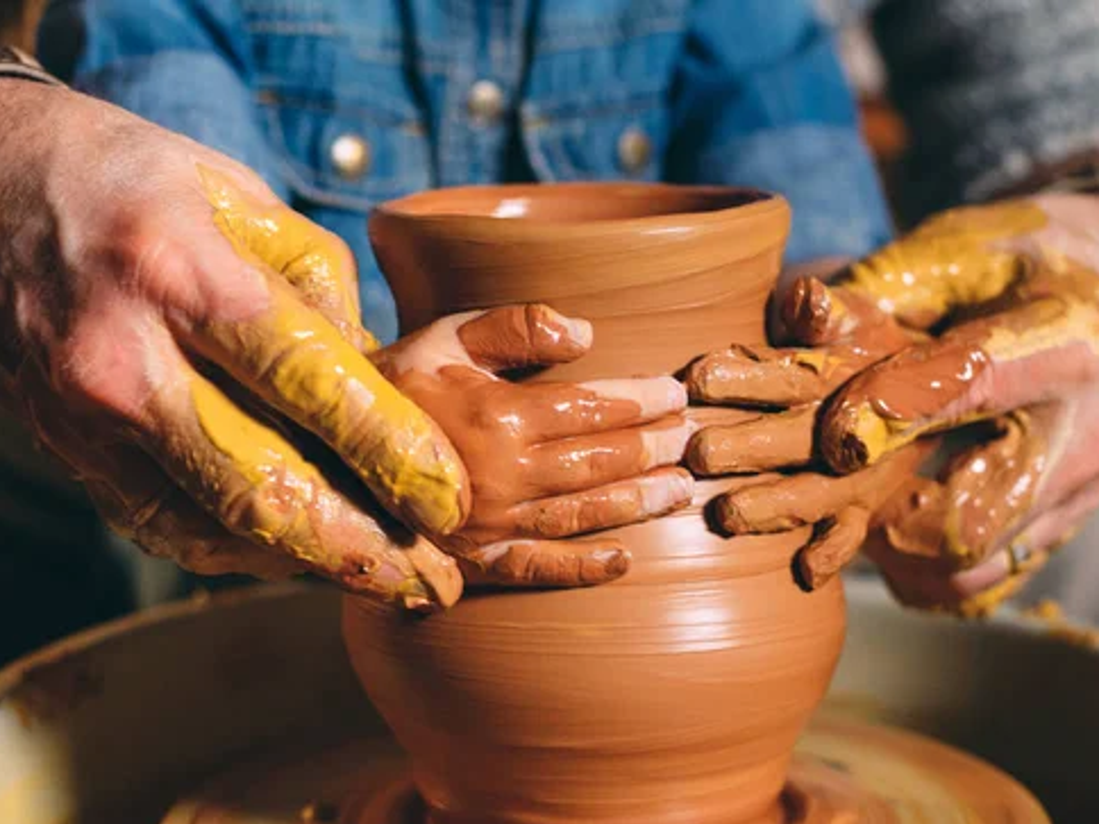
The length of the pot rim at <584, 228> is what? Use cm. About 12.5 cm
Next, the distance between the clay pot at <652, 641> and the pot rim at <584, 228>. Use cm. About 12.4 cm
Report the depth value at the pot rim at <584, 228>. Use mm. About 731 mm
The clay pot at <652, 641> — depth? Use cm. About 74.7 cm
